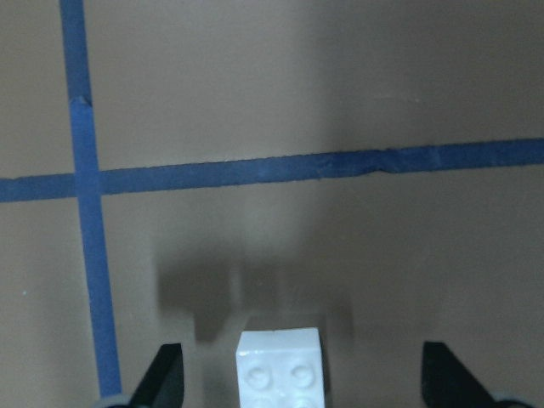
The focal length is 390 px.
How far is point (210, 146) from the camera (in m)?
0.17
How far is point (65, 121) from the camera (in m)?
0.17
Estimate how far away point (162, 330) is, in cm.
17.5
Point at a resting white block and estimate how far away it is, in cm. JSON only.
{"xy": [278, 361], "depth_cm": 14.7}
